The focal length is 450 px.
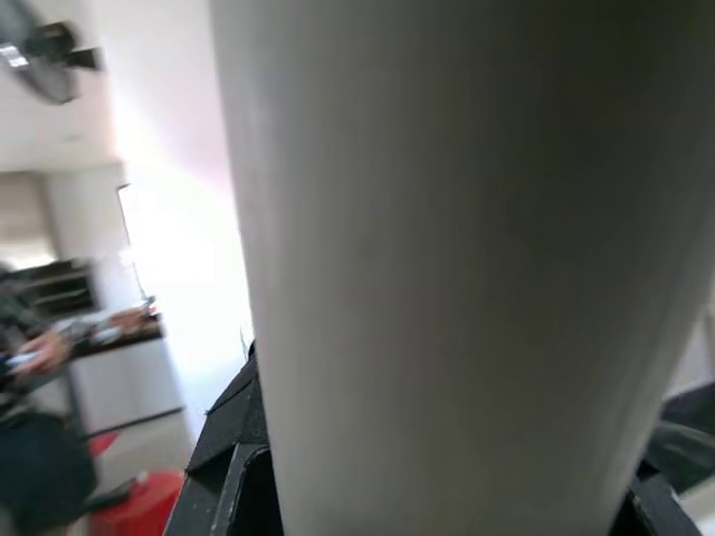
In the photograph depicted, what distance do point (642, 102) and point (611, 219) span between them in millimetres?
11

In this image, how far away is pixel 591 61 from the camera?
39 mm

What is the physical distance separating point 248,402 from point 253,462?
0.033ft

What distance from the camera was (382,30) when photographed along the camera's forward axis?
0.04 metres

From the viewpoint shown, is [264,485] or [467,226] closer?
[467,226]

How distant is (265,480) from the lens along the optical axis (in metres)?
0.07

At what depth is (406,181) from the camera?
0.04m

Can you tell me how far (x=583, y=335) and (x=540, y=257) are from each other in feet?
0.04

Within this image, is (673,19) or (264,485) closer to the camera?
(673,19)

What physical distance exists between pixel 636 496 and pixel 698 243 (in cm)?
4.0

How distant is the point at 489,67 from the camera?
0.04 meters

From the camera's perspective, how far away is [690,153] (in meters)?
0.04

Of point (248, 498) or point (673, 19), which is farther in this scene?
point (248, 498)

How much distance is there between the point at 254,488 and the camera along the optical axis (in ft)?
0.21

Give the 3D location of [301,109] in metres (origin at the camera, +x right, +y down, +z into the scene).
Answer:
(-0.006, -0.016, 0.046)

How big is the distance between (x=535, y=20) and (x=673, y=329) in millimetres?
38

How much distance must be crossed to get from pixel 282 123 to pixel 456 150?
1.9 centimetres

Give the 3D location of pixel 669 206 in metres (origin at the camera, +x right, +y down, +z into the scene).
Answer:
(0.031, -0.006, 0.044)

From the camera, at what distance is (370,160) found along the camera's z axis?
45 millimetres

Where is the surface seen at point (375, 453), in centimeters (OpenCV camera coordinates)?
(0.2, 2.4, 5.7)

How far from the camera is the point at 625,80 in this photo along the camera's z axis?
3.9 cm
